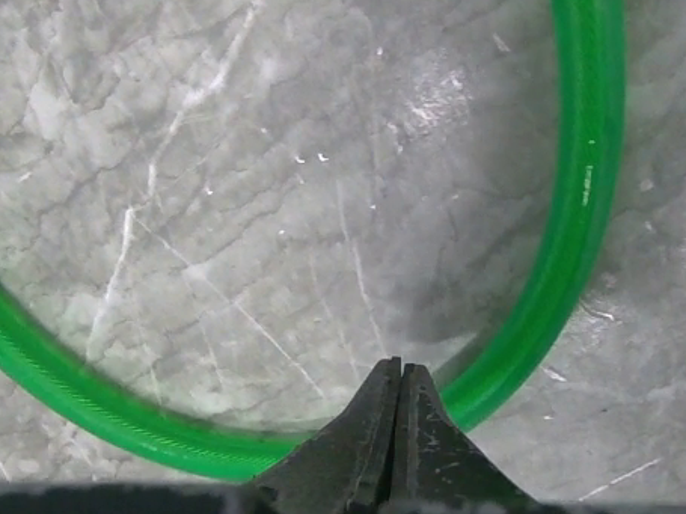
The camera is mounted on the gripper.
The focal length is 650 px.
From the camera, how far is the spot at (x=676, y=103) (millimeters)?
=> 117 mm.
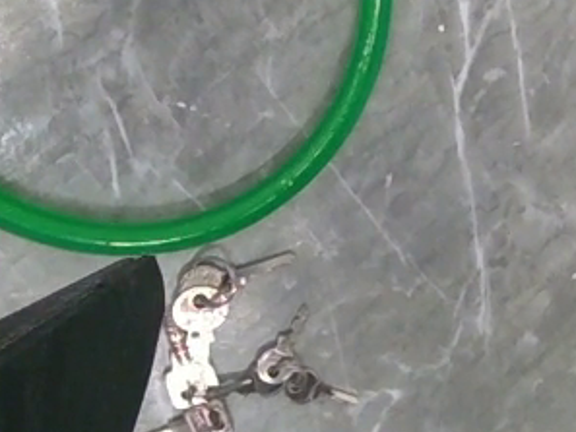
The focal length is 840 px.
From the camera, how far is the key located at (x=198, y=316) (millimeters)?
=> 327 mm.
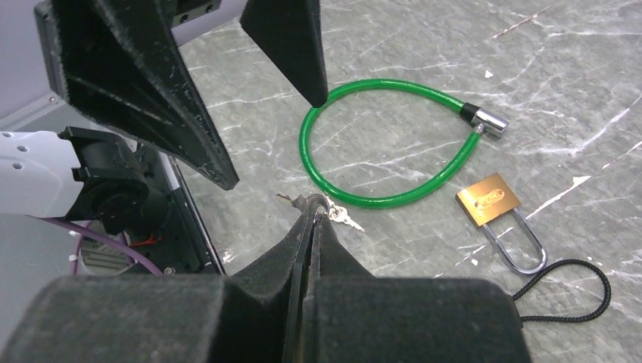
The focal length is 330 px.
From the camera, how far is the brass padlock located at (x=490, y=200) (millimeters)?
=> 375 mm.
